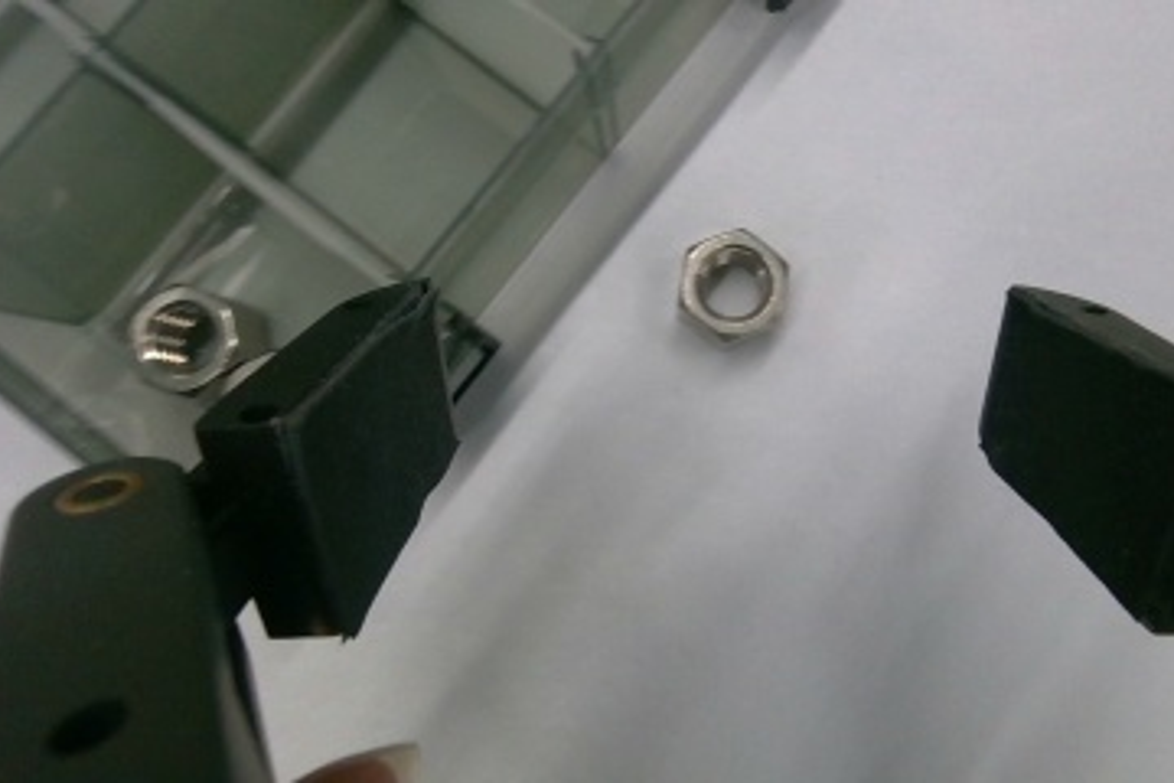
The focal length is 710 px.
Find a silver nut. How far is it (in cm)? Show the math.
Position in the image: (732, 252)
Endpoints: (689, 254), (776, 319)
Span in pixels = sqrt((776 - 689)**2 + (319 - 254)**2) = 109 px
True span ~ 2.1 cm
Depth = focal length * true span / span in pixels = 710 * 2.1 / 109 = 13.7 cm
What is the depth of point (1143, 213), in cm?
15.3
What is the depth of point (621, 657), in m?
0.143
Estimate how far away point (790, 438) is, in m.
0.148
